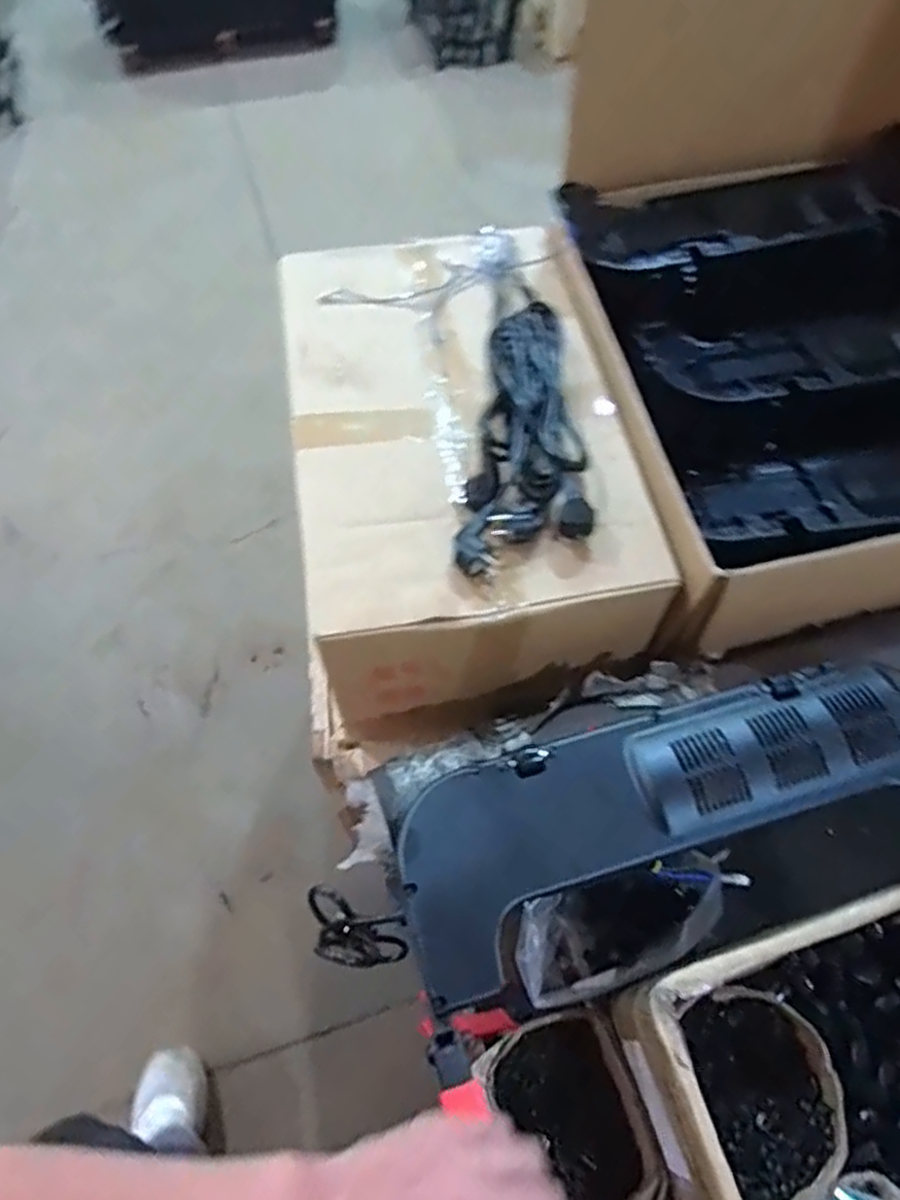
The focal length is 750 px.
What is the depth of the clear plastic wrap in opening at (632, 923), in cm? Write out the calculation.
Edges: (515, 965), (724, 898)
True span ≈ 20.6 cm
Span in pixels = sqrt((724 - 515)^2 + (965 - 898)^2) = 219 px
Depth = focal length * true span / span in pixels = 750 * 20.6 / 219 = 70.5 cm
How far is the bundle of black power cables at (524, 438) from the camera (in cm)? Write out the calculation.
Edges: (531, 299), (484, 576)
True span ≈ 28.5 cm
Span in pixels = sqrt((531 - 484)^2 + (576 - 299)^2) = 281 px
Depth = focal length * true span / span in pixels = 750 * 28.5 / 281 = 76.1 cm
